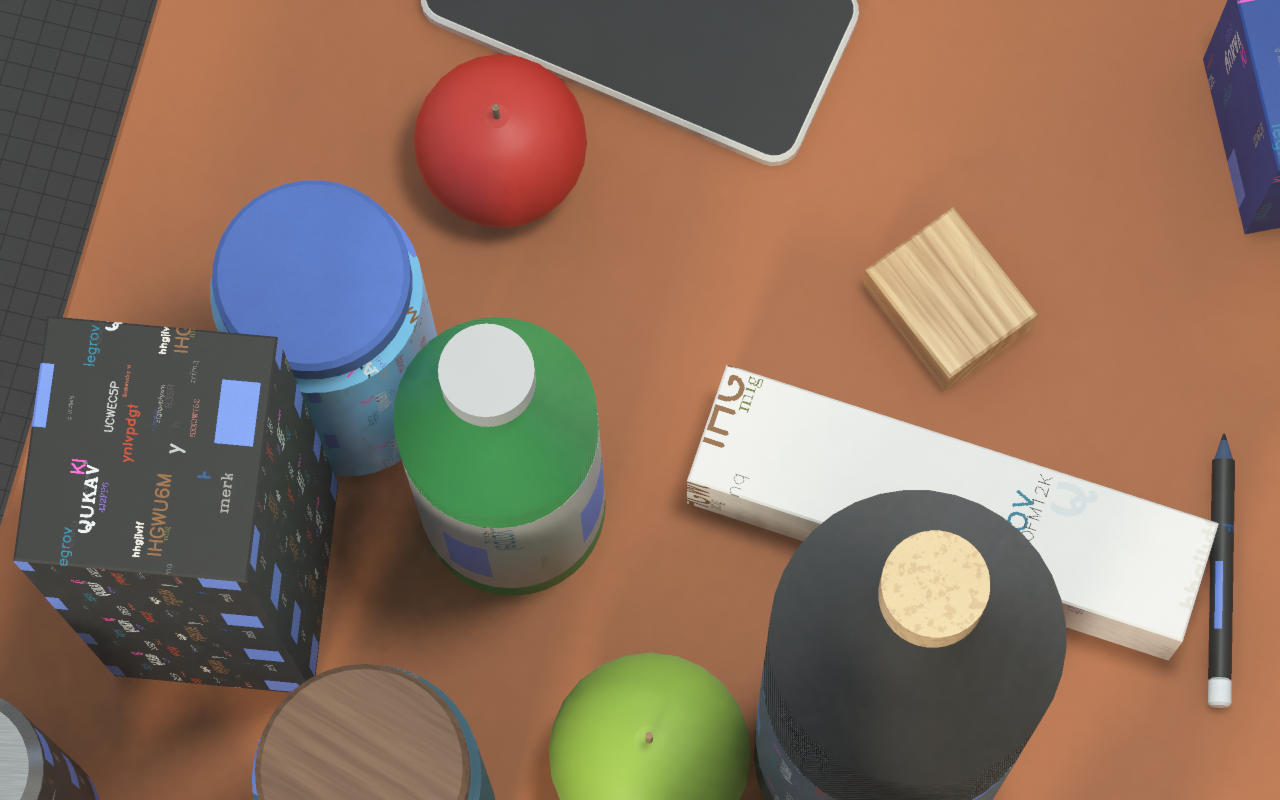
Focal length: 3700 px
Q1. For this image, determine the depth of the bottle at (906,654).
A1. 1.04m

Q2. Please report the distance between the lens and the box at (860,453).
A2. 1.31m

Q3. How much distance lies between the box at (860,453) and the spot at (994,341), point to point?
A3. 0.07m

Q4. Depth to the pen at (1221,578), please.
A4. 1.33m

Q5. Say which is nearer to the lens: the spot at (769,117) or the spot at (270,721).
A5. the spot at (270,721)

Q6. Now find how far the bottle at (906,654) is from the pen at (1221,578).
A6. 0.31m

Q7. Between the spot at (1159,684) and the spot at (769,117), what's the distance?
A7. 0.25m

